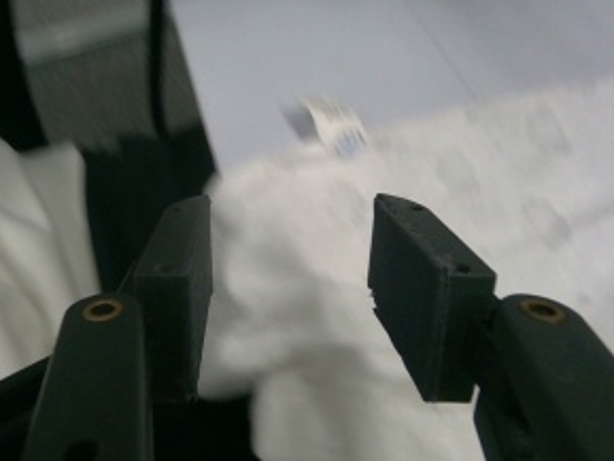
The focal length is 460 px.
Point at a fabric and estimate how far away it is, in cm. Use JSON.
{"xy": [555, 171], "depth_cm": 16.9}
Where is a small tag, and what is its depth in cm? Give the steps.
Pixel: (336, 122)
Edges: (317, 133), (356, 117)
Apparent size = √((356 - 317)² + (133 - 117)²) = 42 px
True size ≈ 1.8 cm
Distance = focal length · true size / apparent size = 460 · 1.8 / 42 = 19.7 cm
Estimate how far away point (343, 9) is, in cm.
21.9
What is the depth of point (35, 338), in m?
0.20
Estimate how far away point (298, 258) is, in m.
0.16
